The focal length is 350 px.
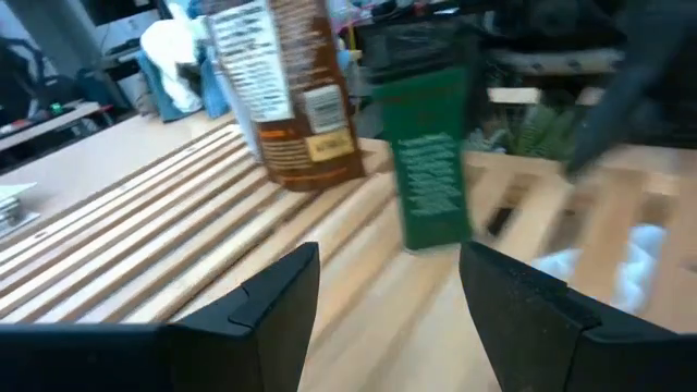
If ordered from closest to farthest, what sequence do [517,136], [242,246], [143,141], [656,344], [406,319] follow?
[656,344] → [406,319] → [242,246] → [517,136] → [143,141]

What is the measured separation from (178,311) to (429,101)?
0.149 m

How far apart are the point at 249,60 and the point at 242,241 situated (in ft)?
0.334

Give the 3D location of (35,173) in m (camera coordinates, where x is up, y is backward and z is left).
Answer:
(0.089, -1.204, 1.093)

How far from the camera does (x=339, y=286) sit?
0.153m

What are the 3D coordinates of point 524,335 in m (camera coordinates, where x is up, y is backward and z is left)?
(-0.028, -0.071, -0.035)

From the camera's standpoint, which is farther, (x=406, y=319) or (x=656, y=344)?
(x=406, y=319)

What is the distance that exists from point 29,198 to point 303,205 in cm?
116.3

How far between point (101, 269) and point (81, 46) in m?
4.056

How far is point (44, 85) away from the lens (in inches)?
109.98

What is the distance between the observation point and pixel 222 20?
0.629 ft

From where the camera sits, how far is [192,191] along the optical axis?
0.276 metres

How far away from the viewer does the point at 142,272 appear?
0.201 meters

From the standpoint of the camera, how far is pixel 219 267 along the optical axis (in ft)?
0.613

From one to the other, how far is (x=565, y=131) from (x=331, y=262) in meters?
0.304

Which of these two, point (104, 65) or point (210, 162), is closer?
point (210, 162)

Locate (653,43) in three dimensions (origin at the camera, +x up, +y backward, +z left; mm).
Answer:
(65, -144, -125)

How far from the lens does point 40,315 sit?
0.629ft

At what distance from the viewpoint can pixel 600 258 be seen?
0.129 metres

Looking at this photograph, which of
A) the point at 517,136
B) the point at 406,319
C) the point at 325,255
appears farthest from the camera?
the point at 517,136

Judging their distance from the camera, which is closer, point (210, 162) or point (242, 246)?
point (242, 246)

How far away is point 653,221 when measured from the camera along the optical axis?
13.8cm

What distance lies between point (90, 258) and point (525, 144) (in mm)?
379
